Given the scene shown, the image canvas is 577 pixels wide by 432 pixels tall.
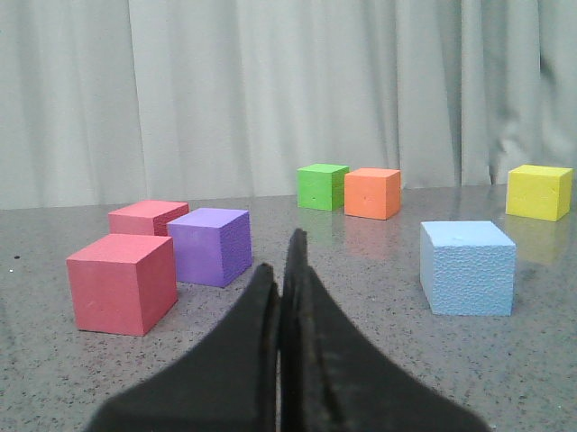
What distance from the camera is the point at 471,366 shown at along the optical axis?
290 millimetres

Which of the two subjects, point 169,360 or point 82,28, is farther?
point 82,28

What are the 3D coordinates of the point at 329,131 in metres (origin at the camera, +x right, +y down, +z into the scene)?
(0.070, -0.111, 0.762)

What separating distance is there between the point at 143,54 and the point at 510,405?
0.686 meters

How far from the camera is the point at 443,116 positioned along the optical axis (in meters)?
0.754

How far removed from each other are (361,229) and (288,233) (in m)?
0.095

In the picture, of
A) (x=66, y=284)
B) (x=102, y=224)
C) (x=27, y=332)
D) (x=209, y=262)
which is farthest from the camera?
(x=102, y=224)

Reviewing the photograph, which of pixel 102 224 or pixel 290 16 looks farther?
pixel 290 16

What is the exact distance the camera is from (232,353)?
0.242 ft

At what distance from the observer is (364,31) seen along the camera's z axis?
0.732 m

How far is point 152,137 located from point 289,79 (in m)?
0.252

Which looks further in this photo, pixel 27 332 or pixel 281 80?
pixel 281 80

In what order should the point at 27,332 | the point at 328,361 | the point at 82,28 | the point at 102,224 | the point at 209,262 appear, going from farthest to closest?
the point at 82,28 → the point at 102,224 → the point at 209,262 → the point at 27,332 → the point at 328,361

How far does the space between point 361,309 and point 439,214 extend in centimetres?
30.2

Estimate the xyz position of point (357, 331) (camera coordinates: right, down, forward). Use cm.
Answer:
(1.3, 2.6, 8.5)

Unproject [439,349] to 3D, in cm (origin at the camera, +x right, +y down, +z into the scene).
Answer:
(10.5, 10.7, 31.0)

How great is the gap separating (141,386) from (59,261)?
20.37 inches

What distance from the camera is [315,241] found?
0.538m

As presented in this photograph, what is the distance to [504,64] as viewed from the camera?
2.492ft

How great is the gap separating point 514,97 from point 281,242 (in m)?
0.505

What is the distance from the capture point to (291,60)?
74.7cm

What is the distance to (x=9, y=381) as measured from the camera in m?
0.297

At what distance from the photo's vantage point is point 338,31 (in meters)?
0.728
